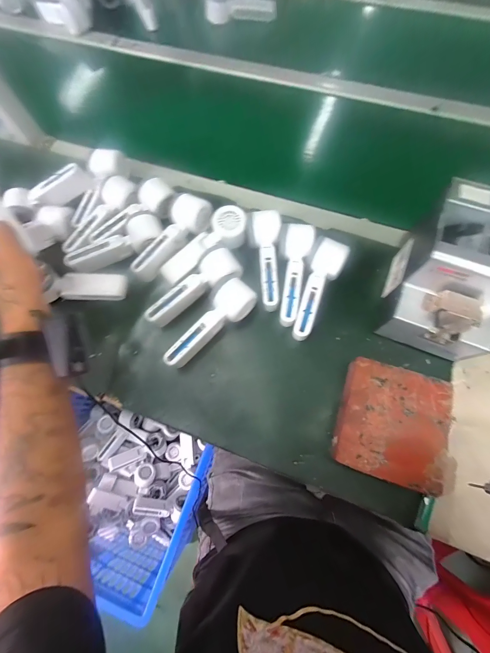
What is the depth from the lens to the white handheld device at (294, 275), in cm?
45.3
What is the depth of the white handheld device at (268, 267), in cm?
47.0
